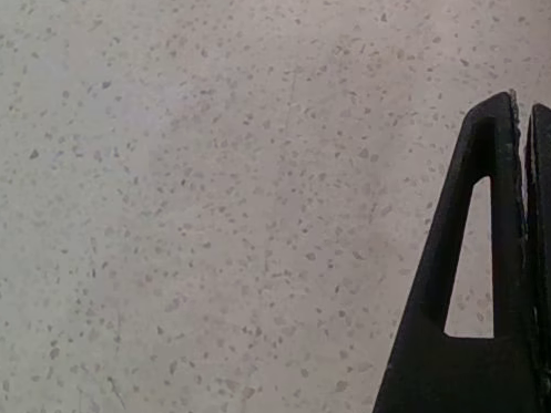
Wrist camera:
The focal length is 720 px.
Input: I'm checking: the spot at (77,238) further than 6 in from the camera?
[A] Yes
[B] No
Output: A
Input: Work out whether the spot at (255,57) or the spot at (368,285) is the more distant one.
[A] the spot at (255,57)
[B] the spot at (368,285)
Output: A
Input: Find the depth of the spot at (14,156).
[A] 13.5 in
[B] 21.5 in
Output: A
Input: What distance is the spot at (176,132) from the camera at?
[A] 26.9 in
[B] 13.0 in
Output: B
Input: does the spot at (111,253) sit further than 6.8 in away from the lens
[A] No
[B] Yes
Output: B
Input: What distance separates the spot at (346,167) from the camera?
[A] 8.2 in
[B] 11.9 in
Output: B
